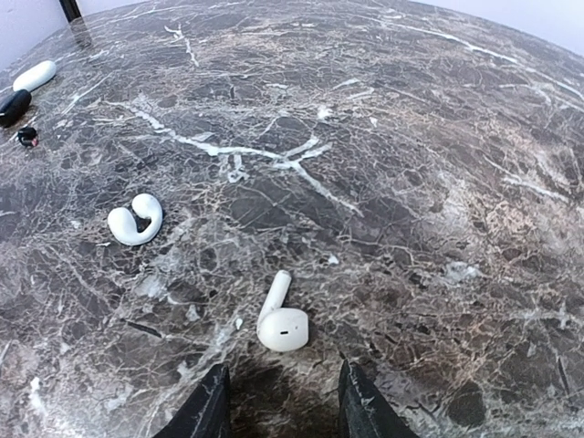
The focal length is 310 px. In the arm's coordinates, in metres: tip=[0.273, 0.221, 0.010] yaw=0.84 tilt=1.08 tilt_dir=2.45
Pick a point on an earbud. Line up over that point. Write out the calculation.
Earbud: at (283, 328)
Where the gripper would land: (285, 380)
Error right in the image ≈ 0.000 m
Error up in the image ≈ 0.016 m
Image right, in the arm's axes = (cos(yaw), sin(yaw)) = (cos(0.84), sin(0.84)) = (0.667, 0.745)
Image up, in the arm's axes = (-sin(yaw), cos(yaw)) = (-0.745, 0.667)
Move = error right × image right + error up × image up = 0.000 × (0.667, 0.745) + 0.016 × (-0.745, 0.667) = (-0.012, 0.011) m
New position = tip + move = (0.273, 0.221) + (-0.012, 0.011) = (0.261, 0.232) m
Distance to move = √((-0.012)² + 0.011²) = 0.016 m
Lined up to begin with (within 0.02 m)? 0.016 < 0.02, so yes
